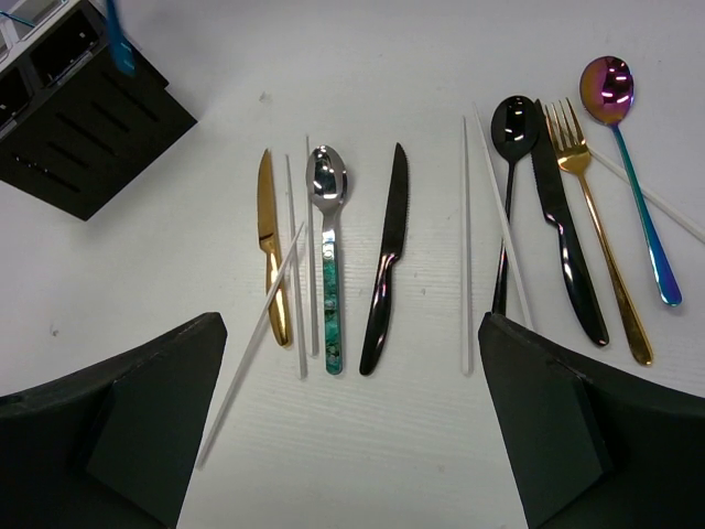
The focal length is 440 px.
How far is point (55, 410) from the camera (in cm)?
6.8
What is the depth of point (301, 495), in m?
0.328
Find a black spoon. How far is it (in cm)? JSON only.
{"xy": [514, 120], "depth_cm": 35.6}
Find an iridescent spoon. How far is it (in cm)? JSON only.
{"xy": [606, 82], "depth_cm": 34.0}
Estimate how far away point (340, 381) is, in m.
0.349
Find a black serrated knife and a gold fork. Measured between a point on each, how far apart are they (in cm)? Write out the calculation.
Black serrated knife: at (398, 201), depth ~ 38.6 cm
Gold fork: at (571, 149), depth ~ 34.7 cm
Offset across the image ~ 14.0 cm
Depth offset = 38.6 - 34.7 = 3.9 cm
Distance = sqrt(offset across the image**2 + depth offset**2) = sqrt(14.0**2 + 3.9**2) = 14.5 cm
